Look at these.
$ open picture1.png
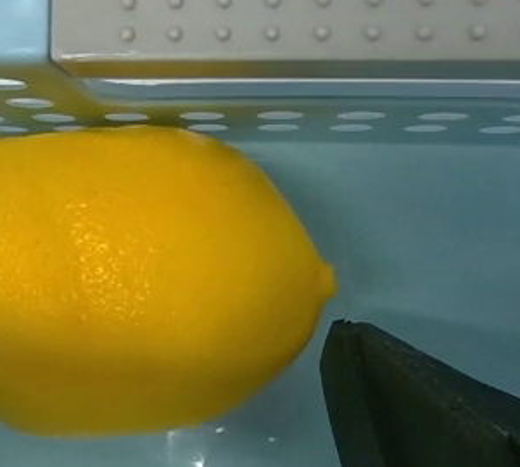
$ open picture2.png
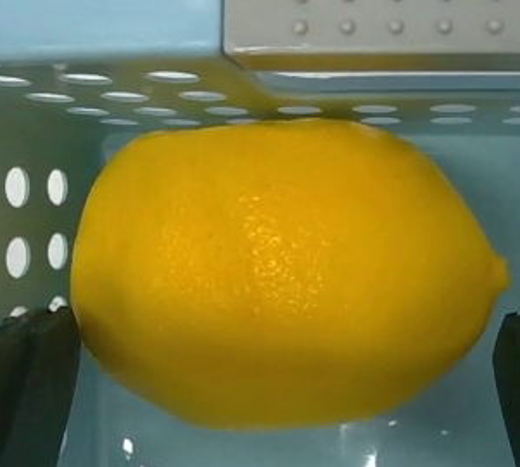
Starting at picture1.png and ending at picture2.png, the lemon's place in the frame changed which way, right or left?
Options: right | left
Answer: right
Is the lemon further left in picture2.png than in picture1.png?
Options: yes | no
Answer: no
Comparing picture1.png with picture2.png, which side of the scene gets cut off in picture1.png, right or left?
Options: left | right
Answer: left
